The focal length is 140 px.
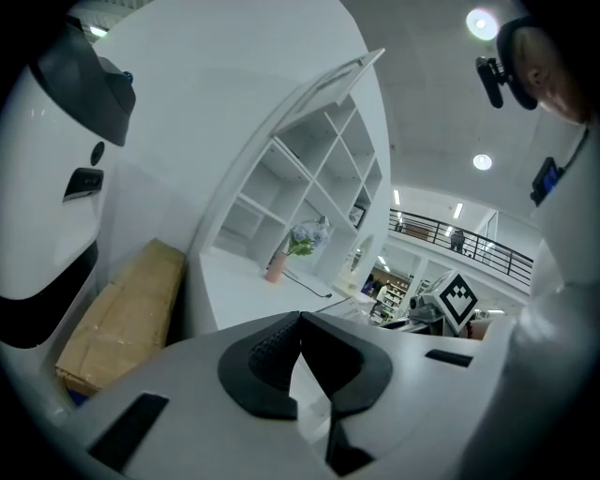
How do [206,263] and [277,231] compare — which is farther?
[277,231]

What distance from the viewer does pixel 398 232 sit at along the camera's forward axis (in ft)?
12.498

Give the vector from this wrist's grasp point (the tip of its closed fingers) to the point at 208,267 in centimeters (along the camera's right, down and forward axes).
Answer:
(-28.0, 2.4, 27.3)

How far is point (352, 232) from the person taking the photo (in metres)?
1.108

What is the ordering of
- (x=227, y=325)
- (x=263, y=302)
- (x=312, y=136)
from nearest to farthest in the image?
(x=227, y=325) → (x=263, y=302) → (x=312, y=136)

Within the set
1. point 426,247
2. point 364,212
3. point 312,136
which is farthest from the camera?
point 426,247

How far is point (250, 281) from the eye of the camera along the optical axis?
0.461 m

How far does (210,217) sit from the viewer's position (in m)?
0.503

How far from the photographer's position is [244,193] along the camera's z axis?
0.685m

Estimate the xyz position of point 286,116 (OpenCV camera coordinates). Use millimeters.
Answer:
(-44, -460, 418)

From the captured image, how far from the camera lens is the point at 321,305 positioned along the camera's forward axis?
1.958 ft

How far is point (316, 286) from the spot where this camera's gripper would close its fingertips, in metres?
0.825

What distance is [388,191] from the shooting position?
6.357 feet

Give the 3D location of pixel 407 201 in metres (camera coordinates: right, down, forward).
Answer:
(4.209, -1.587, 4.579)

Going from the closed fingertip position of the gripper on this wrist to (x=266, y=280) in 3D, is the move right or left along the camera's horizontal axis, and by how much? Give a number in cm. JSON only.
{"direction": "left", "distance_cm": 13.7}

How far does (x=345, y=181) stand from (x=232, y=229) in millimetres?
870

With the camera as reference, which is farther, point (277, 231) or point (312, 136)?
point (312, 136)

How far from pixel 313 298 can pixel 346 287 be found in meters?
1.141

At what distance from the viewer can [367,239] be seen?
191.4 centimetres

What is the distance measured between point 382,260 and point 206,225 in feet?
17.841

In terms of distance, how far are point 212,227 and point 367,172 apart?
42.32 inches

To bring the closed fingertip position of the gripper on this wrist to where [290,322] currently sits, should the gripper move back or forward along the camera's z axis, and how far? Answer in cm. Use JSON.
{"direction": "back", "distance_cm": 2.3}

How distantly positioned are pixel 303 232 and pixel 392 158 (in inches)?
234.53

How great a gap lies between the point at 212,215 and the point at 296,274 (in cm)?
63.6

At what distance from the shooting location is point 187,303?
35.4cm

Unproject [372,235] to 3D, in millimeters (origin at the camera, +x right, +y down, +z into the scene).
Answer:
(1074, -90, 1912)

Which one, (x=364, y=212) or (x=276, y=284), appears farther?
(x=364, y=212)
